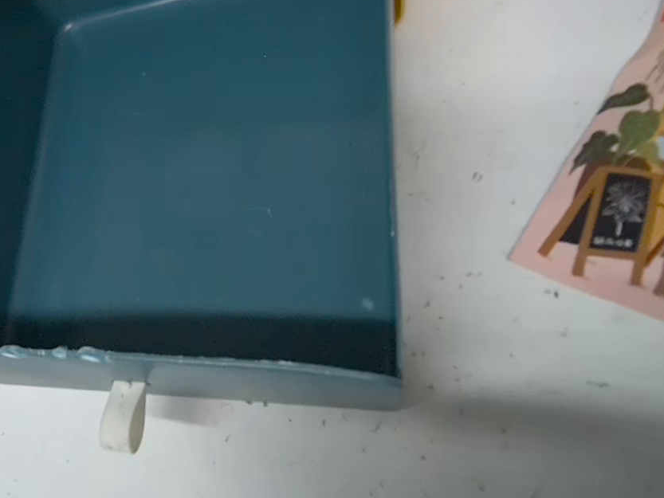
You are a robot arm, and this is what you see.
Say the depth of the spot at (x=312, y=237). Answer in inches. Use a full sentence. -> From the viewpoint of this photo, the spot at (x=312, y=237) is 8.9 inches away.
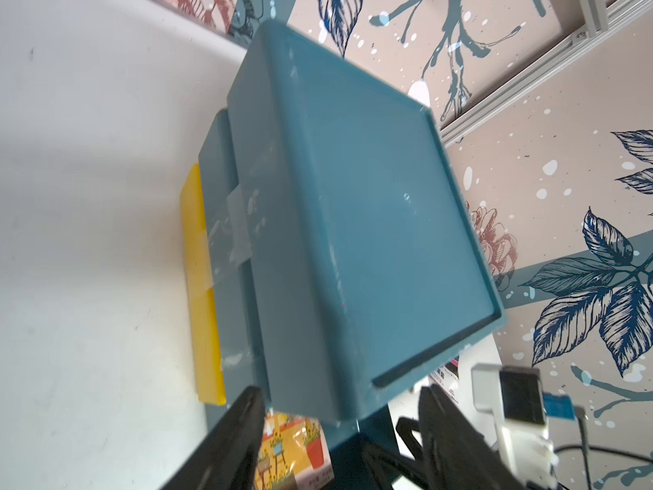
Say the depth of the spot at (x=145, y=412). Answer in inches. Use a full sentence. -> From the viewpoint of this photo, the spot at (x=145, y=412) is 9.8 inches away.
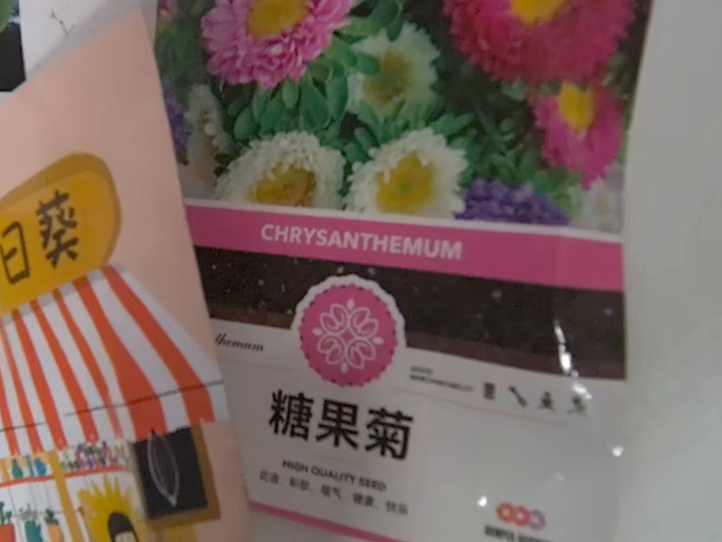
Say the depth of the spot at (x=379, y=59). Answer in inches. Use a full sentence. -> From the viewpoint of this photo, the spot at (x=379, y=59) is 5.2 inches away.
